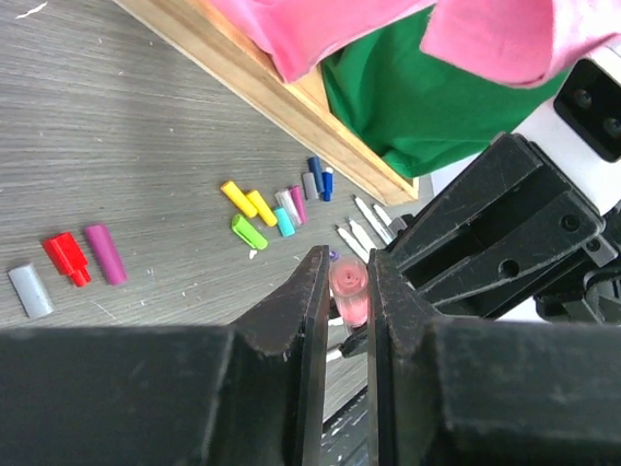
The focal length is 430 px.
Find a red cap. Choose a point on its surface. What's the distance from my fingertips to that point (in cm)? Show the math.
Where the fingertips would meet: pixel (343, 254), depth ≈ 14.9 cm
Red cap: pixel (61, 247), depth ≈ 25.4 cm
Forward = object depth - fingertip depth = 25.4 - 14.9 = 10.5 cm
Right of the fingertips ≈ -17.1 cm
Down from the fingertips ≈ 0.8 cm
Total distance = √(forward² + right² + down²) = √(10.5² + (-17.1)² + 0.8²) = 20.1 cm
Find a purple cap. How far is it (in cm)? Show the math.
Pixel: (98, 235)
Opposite edges: (93, 225), (119, 284)
Span in the image = √((119 - 93)² + (284 - 225)²) = 64 px
Physical span ≈ 4.2 cm
Depth = focal length · physical span / span in the image = 430 · 4.2 / 64 = 28.2 cm
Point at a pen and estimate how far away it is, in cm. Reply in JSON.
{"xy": [377, 225], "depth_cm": 61.2}
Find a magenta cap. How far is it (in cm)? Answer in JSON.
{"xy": [295, 191], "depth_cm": 45.4}
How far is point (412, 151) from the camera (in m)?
0.563
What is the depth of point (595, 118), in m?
0.190
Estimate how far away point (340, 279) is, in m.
0.131
